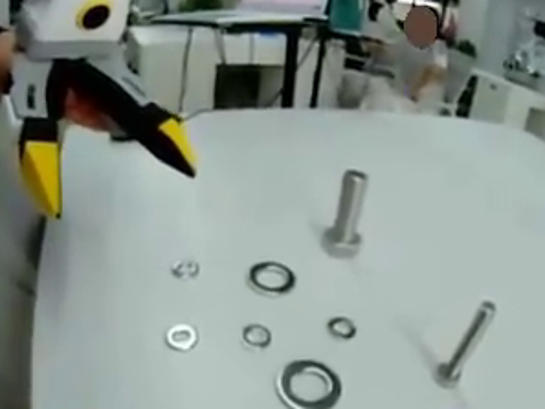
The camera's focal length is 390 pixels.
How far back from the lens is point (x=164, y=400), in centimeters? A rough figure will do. 17 centimeters
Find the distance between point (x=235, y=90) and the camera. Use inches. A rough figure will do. 84 inches
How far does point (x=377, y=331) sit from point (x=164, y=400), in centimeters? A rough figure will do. 14 centimeters
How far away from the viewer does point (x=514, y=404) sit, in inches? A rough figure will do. 7 inches
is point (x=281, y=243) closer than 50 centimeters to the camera yes
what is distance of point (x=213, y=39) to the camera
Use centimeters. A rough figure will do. 189 centimeters
